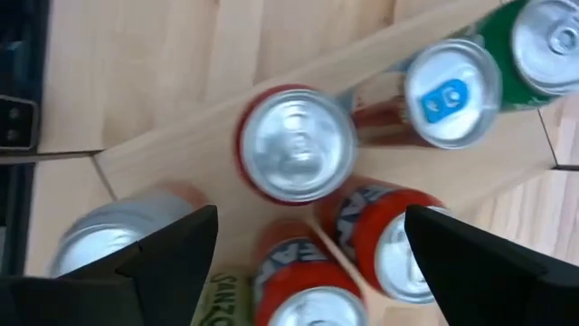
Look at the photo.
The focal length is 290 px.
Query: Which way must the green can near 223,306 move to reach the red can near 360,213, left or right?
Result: Right.
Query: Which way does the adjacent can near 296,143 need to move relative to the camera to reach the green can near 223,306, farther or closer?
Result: Farther.
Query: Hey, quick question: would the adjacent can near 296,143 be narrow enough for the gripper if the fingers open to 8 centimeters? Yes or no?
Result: Yes.
